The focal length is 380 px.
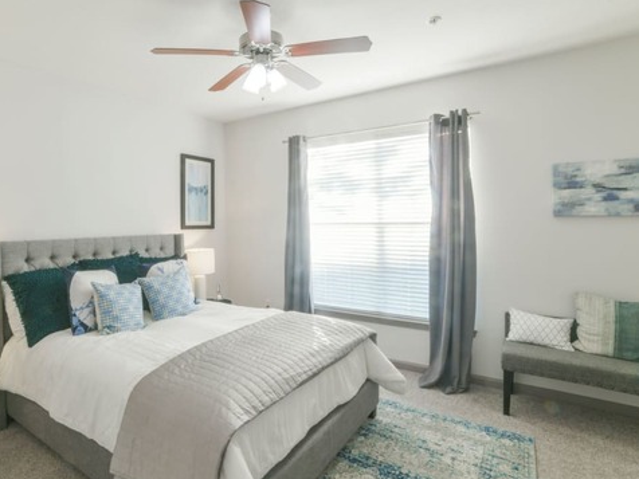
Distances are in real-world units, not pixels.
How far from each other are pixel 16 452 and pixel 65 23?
2.70 meters

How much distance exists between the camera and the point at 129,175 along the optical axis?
11.6ft

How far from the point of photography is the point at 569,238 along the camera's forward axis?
3.13m

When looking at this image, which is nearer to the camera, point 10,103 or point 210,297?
point 10,103

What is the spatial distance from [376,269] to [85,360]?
276 cm

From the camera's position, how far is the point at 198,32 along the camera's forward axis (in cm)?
244

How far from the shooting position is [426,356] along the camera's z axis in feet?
12.1

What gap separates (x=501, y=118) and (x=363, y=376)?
2.40 m

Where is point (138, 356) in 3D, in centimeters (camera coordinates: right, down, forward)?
(-100, 65, 195)

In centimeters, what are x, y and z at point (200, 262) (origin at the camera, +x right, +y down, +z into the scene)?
(-126, 24, 383)

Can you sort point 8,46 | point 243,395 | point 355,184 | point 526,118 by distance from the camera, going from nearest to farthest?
point 243,395 < point 8,46 < point 526,118 < point 355,184

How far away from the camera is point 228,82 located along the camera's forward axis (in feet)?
7.94

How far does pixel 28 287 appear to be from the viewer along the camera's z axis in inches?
92.6

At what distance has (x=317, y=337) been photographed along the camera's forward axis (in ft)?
7.66

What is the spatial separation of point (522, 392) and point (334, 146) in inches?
111

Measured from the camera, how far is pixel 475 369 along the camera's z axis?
3448mm

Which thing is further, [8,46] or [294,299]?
[294,299]

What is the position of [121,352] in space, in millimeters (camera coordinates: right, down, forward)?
(-1130, 642, 2000)

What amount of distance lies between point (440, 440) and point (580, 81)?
2.80m

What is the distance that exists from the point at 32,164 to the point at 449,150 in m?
3.42

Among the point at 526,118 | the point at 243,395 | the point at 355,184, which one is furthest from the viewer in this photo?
the point at 355,184

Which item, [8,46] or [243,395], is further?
[8,46]

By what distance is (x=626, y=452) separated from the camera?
2.48m
